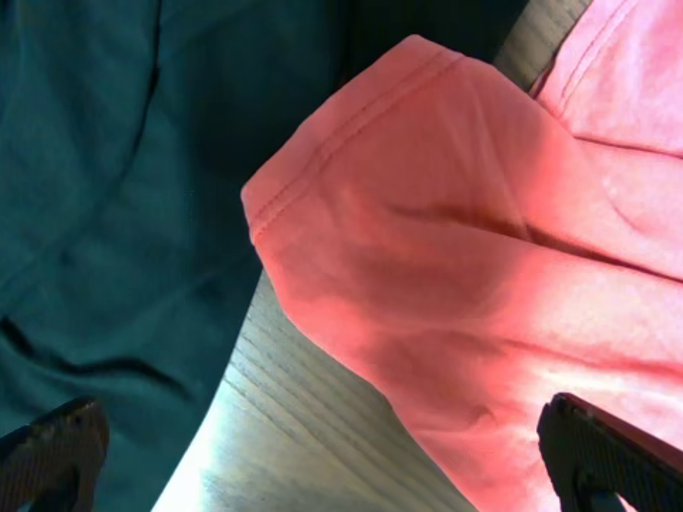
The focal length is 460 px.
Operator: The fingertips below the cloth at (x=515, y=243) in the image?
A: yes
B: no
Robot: A: yes
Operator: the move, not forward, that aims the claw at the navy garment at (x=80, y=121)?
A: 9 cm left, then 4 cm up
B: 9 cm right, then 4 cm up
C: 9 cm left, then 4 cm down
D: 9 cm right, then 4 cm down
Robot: A: 9 cm left, then 4 cm up
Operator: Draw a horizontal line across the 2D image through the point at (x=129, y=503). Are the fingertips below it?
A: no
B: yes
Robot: A: no
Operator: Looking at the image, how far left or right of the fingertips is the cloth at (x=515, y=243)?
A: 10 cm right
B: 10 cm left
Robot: A: 10 cm right
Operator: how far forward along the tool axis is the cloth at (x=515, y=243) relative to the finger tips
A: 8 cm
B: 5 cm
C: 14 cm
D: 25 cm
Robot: C: 14 cm
